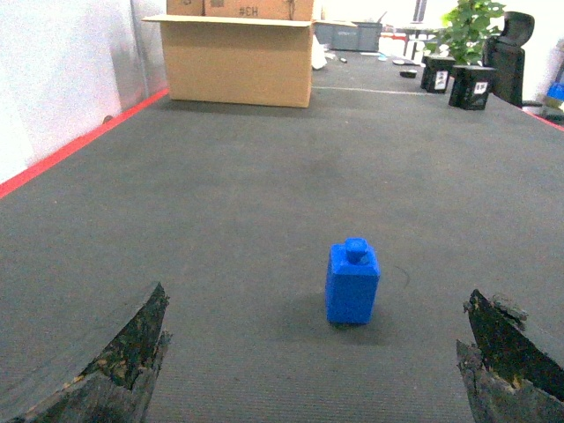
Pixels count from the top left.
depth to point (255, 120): 101.1 centimetres
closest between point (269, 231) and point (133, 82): point (269, 231)
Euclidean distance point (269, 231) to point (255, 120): 57.8 centimetres
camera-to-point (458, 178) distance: 72.3 centimetres
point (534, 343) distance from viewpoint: 7.5 centimetres
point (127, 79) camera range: 106.5 centimetres
